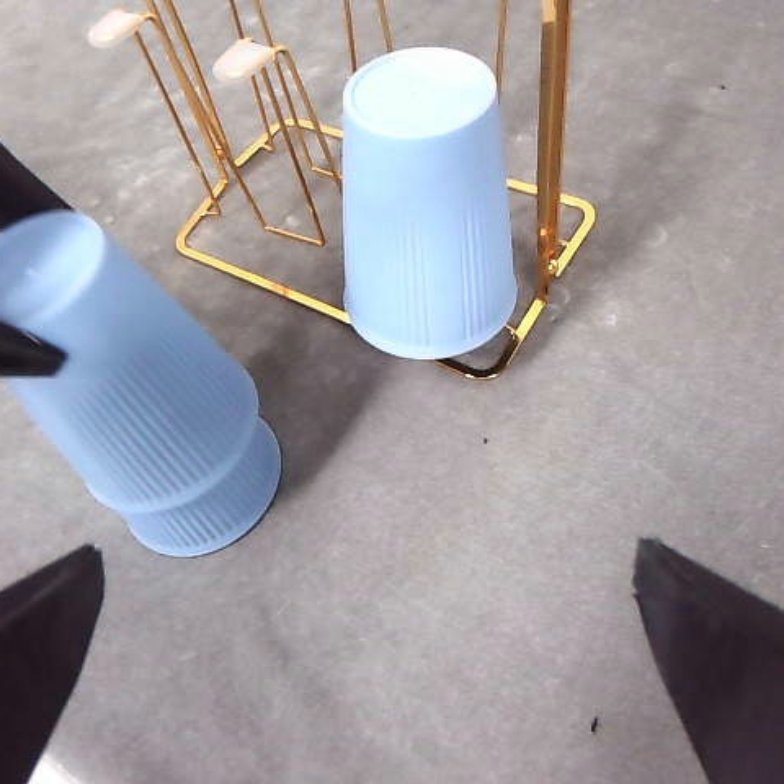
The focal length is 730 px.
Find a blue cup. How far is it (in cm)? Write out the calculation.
Position in the image: (151, 409)
Endpoints: (58, 446), (189, 316)
Apparent span = sqrt((189 - 58)**2 + (446 - 316)**2) = 185 px
True span ~ 7.0 cm
Distance = focal length * true span / apparent span = 730 * 7.0 / 185 = 27.6 cm
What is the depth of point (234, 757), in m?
0.298
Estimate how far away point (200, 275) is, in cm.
44.5
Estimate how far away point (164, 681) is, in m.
0.319
